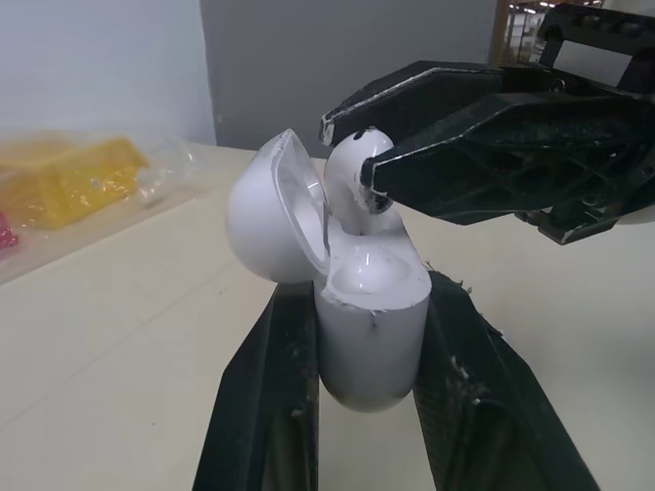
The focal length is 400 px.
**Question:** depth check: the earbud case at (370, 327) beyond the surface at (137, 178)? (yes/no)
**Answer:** no

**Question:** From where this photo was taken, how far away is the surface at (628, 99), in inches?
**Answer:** 3.6 inches

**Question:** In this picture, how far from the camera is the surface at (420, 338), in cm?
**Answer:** 6.8 centimetres

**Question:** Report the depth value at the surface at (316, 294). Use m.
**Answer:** 0.069 metres

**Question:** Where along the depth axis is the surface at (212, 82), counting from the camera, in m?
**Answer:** 0.861 metres

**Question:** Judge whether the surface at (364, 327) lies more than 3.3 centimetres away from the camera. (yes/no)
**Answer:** yes

